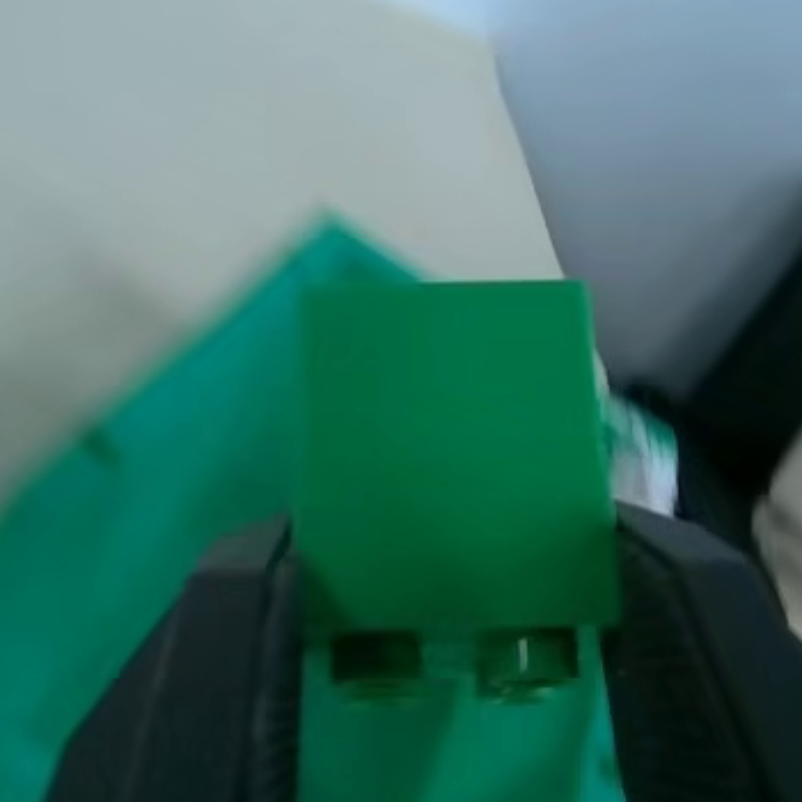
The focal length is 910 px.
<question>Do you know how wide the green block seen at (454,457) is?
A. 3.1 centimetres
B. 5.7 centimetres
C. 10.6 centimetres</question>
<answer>A. 3.1 centimetres</answer>
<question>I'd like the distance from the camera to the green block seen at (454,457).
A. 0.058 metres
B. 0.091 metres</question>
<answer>B. 0.091 metres</answer>
